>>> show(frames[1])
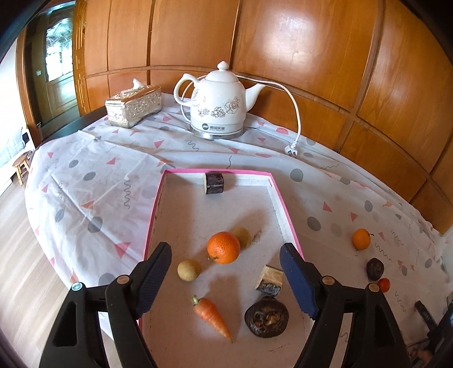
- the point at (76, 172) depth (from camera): 0.288 metres.
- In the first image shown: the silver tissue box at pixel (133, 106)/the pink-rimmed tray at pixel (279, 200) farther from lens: The silver tissue box.
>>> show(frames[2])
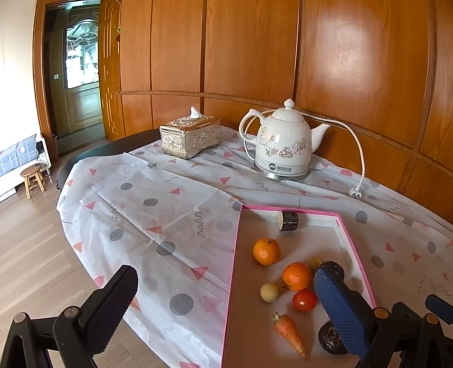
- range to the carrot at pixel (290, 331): 0.180 metres.
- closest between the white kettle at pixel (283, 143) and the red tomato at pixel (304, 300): The red tomato.
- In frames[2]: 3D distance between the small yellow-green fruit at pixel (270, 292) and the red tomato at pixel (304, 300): 0.044 metres.
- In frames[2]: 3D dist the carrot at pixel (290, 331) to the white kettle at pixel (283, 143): 0.395 metres.
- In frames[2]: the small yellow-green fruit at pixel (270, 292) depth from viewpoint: 0.222 metres.
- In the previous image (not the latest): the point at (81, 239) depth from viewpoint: 0.191 metres.
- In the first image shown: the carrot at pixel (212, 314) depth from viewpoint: 0.148 metres.
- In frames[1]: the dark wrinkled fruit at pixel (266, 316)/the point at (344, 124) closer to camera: The dark wrinkled fruit at pixel (266, 316).
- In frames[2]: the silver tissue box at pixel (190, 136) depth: 0.592 metres.
